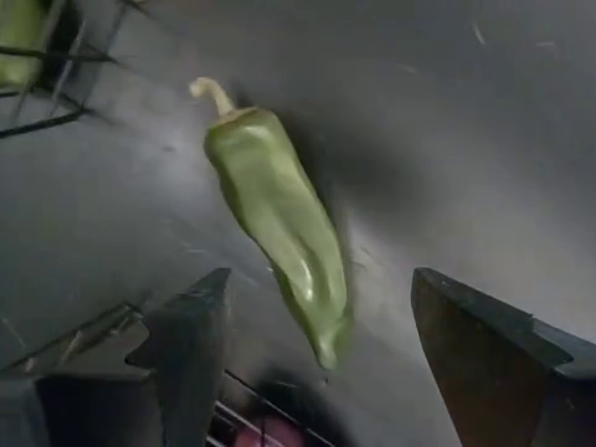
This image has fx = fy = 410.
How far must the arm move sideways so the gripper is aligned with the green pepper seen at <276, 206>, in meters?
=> 0.019 meters to the left
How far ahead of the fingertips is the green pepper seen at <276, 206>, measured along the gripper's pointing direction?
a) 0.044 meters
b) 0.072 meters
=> b)
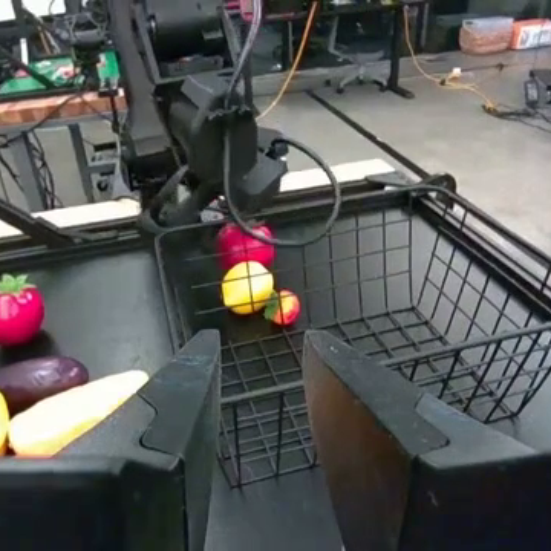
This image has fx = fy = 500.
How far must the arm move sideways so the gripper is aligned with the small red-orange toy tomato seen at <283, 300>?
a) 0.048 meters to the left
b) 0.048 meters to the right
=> b)
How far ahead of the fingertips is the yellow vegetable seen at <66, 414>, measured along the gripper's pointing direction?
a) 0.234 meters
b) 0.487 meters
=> a)
